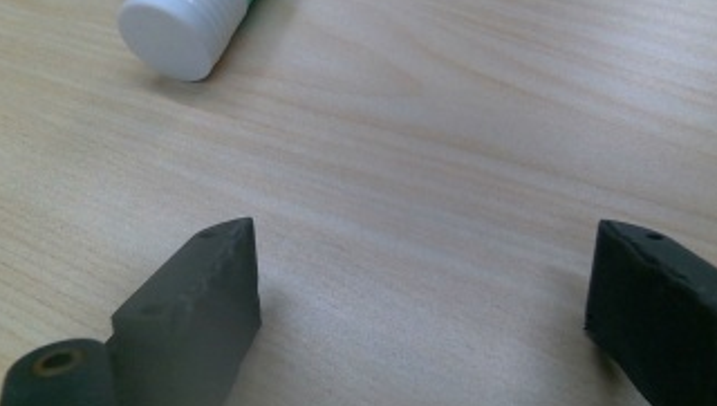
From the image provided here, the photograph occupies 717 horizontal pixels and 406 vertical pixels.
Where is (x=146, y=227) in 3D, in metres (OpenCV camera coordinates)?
(-0.051, 0.006, 0.120)

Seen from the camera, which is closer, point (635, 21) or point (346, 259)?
point (346, 259)

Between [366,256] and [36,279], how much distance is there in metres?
0.076

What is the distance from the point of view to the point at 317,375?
10.0 cm

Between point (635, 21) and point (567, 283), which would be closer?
point (567, 283)

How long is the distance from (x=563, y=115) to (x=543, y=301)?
5.6 cm

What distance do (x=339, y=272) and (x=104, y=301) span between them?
0.053 meters

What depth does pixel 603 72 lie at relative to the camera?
0.141 metres

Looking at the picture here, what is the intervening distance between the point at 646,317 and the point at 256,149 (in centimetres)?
9.8

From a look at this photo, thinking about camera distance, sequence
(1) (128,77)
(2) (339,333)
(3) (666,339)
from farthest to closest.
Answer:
(1) (128,77) > (2) (339,333) > (3) (666,339)

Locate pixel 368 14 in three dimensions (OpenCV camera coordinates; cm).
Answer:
(0.3, -6.0, 15.8)

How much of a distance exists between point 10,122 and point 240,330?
4.13 inches

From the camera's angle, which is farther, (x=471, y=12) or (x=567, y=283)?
(x=471, y=12)

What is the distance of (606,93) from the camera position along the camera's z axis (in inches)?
5.40

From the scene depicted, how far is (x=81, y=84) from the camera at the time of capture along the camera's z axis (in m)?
0.146

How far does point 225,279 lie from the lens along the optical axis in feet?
0.238

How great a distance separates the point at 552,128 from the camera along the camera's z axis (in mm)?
131

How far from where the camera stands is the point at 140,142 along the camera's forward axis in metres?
0.134

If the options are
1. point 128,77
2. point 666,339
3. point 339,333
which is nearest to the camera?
point 666,339

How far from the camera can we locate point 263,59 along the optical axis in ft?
0.490

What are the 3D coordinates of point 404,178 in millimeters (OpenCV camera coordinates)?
(12, -6, 125)

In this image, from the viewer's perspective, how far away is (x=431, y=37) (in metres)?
0.152
